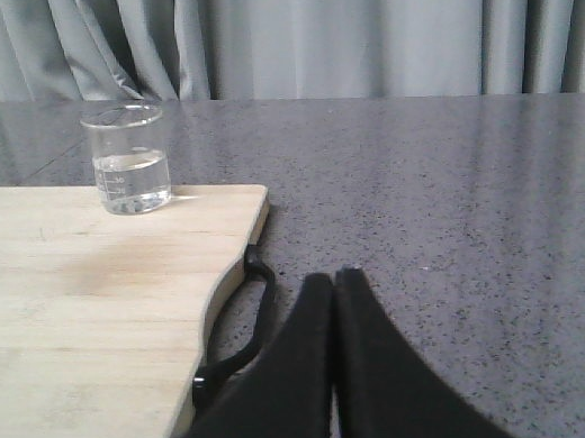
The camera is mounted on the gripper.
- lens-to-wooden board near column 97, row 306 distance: 0.26 m
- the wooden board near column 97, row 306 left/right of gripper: left
